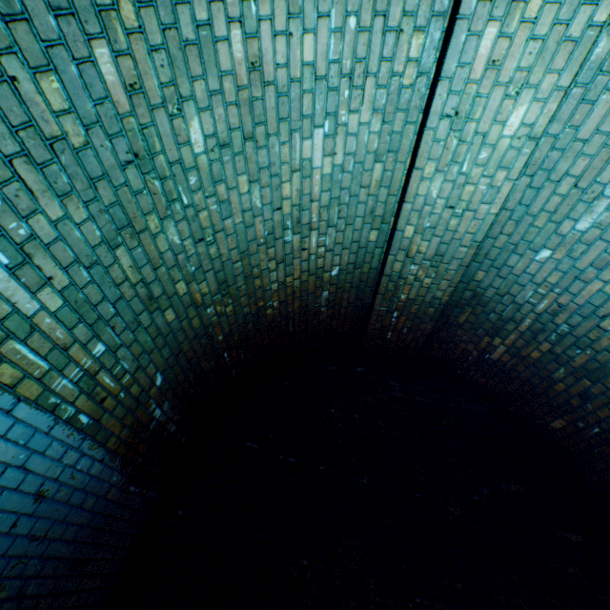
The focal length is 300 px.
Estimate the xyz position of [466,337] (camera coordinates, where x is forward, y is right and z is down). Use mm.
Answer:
(3971, 2103, 428)

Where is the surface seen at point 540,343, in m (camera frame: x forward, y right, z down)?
(3.30, 2.55, 0.42)

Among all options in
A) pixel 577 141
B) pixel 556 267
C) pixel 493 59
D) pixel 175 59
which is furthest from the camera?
pixel 556 267

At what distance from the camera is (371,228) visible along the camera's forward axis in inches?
124

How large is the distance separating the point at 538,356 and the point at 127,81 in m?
4.31

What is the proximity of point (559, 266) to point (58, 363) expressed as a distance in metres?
3.92

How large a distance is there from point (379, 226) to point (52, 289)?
2699mm

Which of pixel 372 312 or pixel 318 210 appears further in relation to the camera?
pixel 372 312

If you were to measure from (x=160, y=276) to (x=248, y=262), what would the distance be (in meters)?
0.87

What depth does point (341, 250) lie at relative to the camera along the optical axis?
3.34 m

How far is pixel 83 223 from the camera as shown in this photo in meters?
1.63

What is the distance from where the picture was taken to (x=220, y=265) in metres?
2.71

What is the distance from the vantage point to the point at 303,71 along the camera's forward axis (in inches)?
79.6

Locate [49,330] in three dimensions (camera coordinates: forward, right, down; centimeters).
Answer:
(162, -136, 13)

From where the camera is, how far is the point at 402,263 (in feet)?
10.9

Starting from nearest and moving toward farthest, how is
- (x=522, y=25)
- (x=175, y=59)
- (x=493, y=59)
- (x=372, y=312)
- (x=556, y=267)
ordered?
1. (x=175, y=59)
2. (x=522, y=25)
3. (x=493, y=59)
4. (x=556, y=267)
5. (x=372, y=312)

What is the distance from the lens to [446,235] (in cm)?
296

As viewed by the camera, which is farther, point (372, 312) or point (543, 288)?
point (372, 312)

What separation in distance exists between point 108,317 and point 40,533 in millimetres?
1344

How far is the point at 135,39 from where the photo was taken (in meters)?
1.47

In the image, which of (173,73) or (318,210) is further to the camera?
(318,210)

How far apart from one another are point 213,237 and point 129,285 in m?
0.74

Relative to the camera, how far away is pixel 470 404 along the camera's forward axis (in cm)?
422
